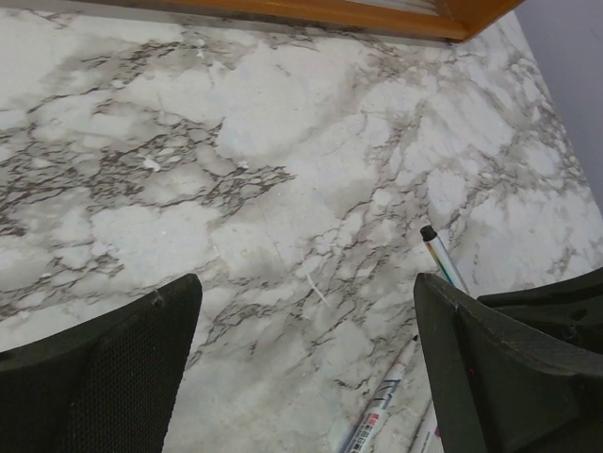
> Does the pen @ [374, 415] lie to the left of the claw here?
nope
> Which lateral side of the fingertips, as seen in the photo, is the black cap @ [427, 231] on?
right
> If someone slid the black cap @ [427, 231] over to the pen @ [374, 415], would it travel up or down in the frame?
down
